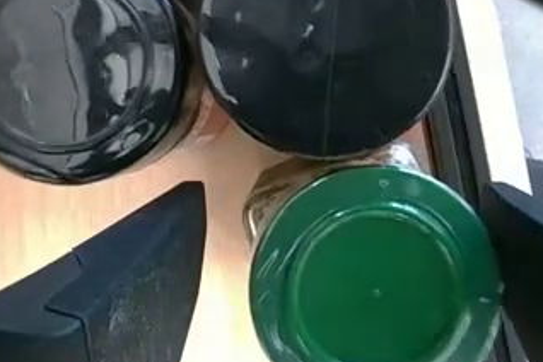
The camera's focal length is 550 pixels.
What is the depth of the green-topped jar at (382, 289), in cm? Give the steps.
Actual span ≈ 4.3 cm
Edges: (250, 289), (501, 289)
Apparent span = 501 − 250 = 251 px
Depth = focal length × actual span ÷ apparent span = 550 × 4.3 ÷ 251 = 9.4 cm
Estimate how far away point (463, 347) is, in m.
0.091
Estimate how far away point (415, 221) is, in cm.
9.1
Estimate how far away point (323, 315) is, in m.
0.090
